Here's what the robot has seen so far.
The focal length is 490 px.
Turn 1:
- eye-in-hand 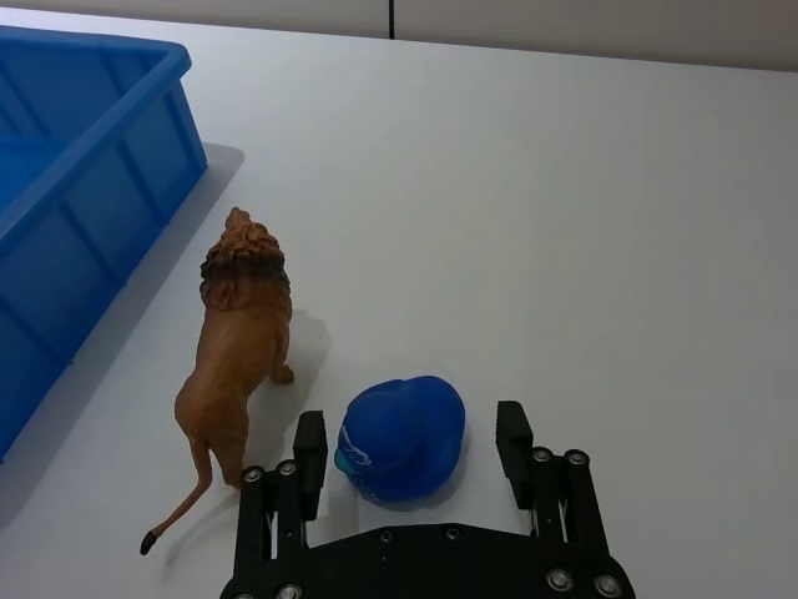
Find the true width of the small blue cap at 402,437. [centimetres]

4.7

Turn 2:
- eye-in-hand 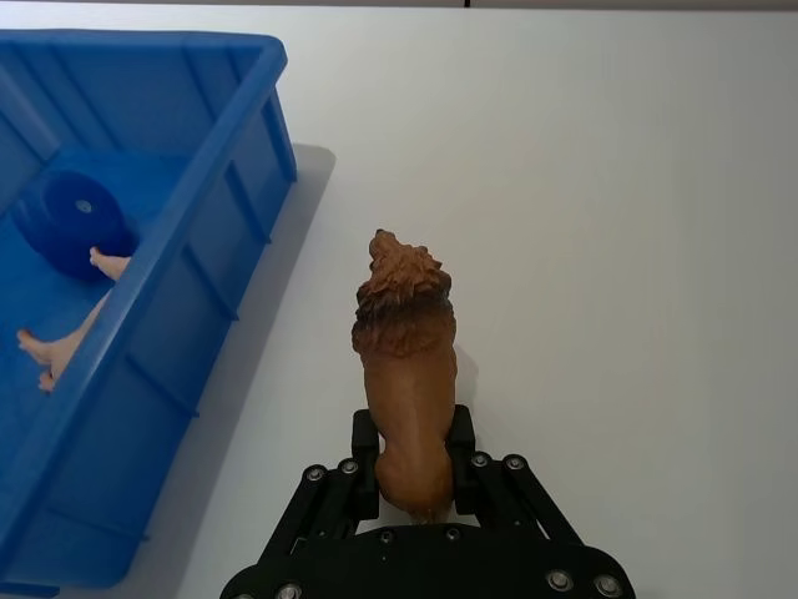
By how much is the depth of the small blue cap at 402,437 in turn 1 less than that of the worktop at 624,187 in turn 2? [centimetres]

8.7

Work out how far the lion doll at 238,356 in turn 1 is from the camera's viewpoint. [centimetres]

17.5

